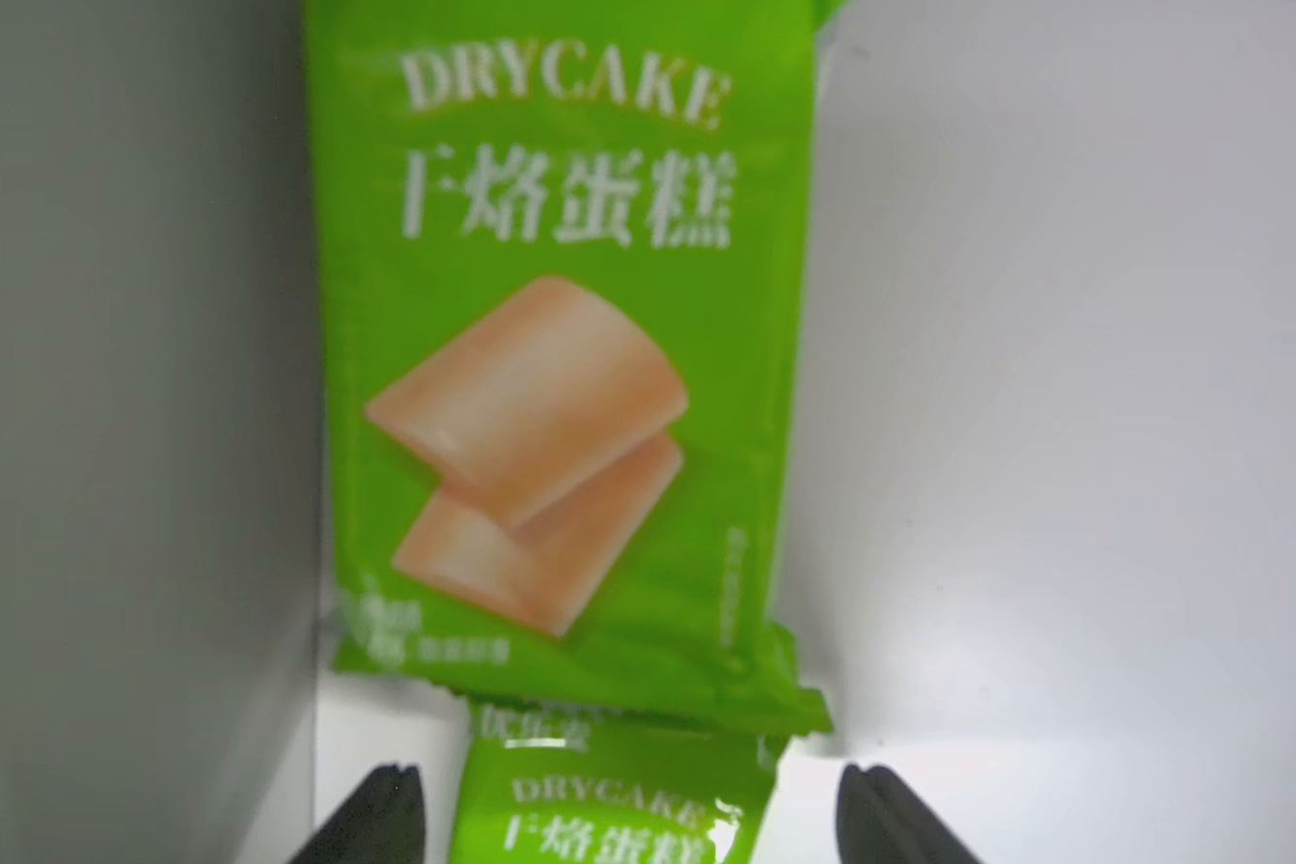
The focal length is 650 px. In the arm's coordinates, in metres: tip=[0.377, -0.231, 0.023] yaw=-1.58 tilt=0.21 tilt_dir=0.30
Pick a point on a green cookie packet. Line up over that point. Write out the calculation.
Green cookie packet: at (610, 849)
Where the gripper would land: (603, 772)
Offset right in the picture ≈ 0.002 m
Offset up in the picture ≈ -0.002 m
Picture right, in the arm's axes = (cos(yaw), sin(yaw)) = (cos(-1.58), sin(-1.58)) = (-0.009, -1.000)
Picture up, in the arm's axes = (-sin(yaw), cos(yaw)) = (1.000, -0.009)
Move = offset right · picture right + offset up · picture up = 0.002 · (-0.009, -1.000) + (-0.002) · (1.000, -0.009) = (-0.002, -0.002) m
Goal = tip + move = (0.377, -0.231) + (-0.002, -0.002) = (0.375, -0.233) m
Distance to move = √((-0.002)² + (-0.002)²) = 0.003 m
Lined up before the move (within 0.02 m)? 0.003 < 0.02, so yes
